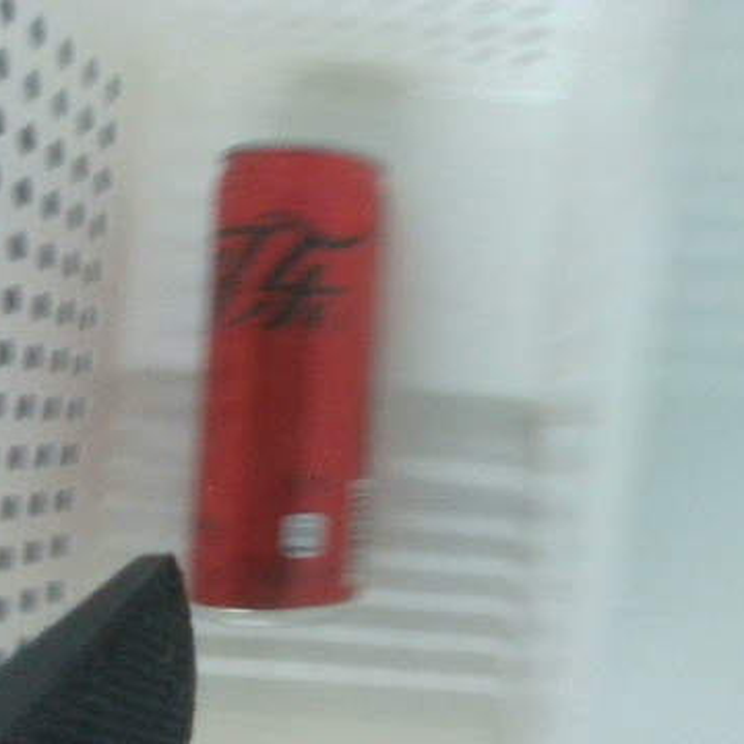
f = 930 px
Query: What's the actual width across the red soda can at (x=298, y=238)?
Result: 4.6 cm
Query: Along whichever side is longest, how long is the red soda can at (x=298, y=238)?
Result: 12.7 cm
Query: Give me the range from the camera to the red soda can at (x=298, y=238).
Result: 26.2 cm
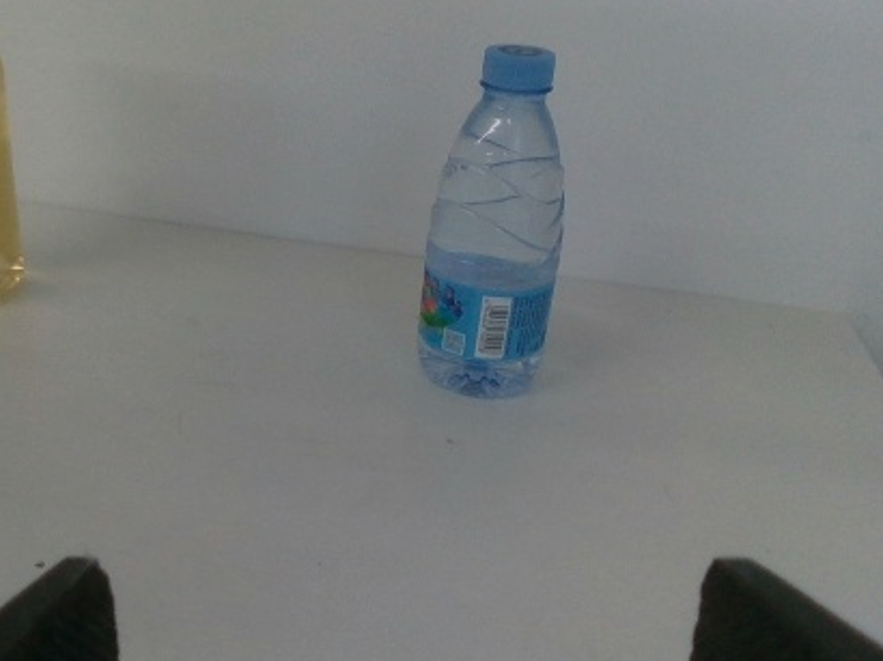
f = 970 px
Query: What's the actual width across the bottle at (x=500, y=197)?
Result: 6.1 cm
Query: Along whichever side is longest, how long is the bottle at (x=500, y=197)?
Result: 16.7 cm
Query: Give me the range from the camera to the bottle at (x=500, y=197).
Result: 44.7 cm
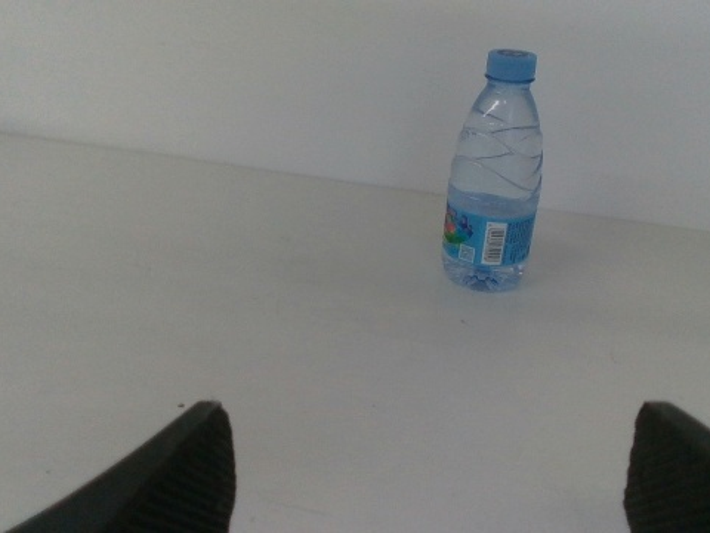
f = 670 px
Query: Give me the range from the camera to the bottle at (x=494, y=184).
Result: 45.4 cm
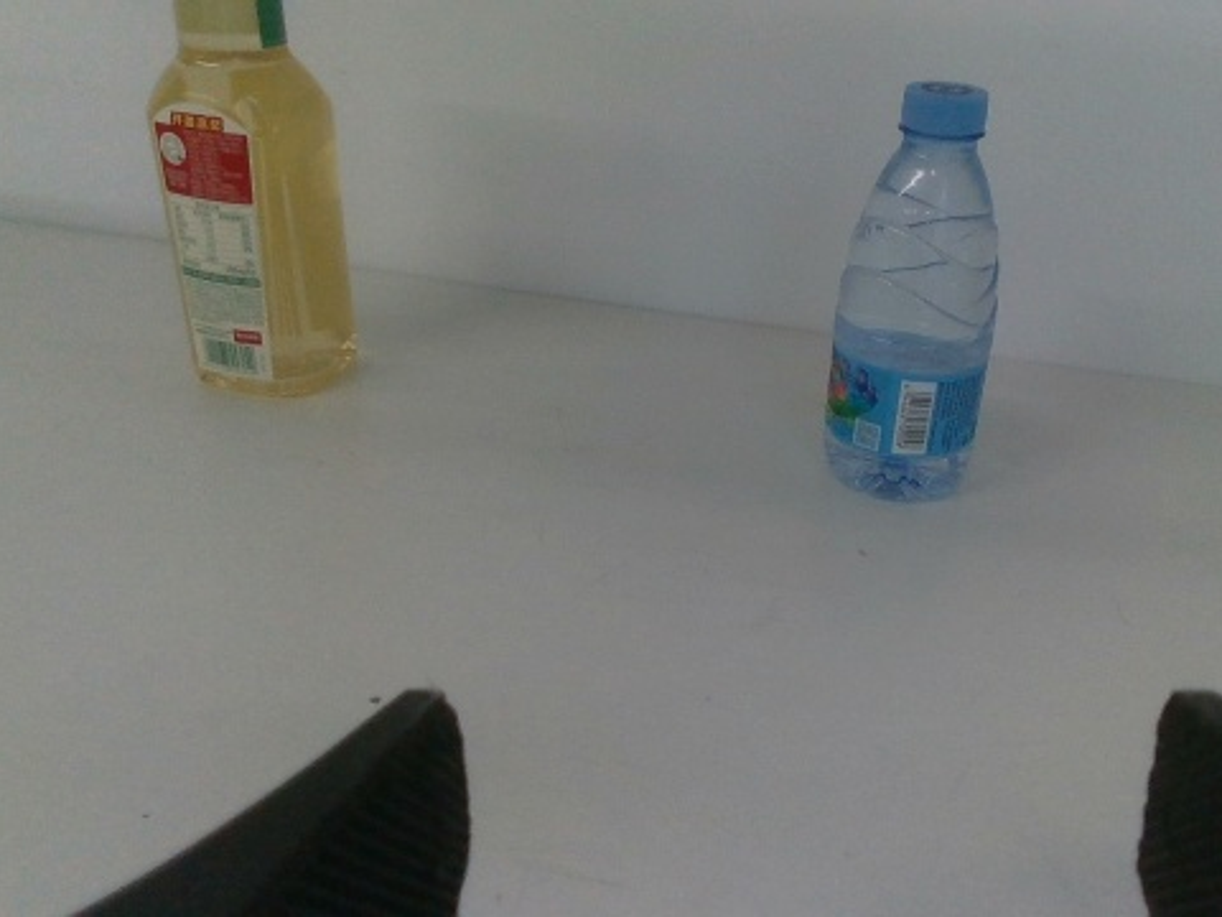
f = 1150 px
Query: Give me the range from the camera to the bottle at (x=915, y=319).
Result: 45.4 cm
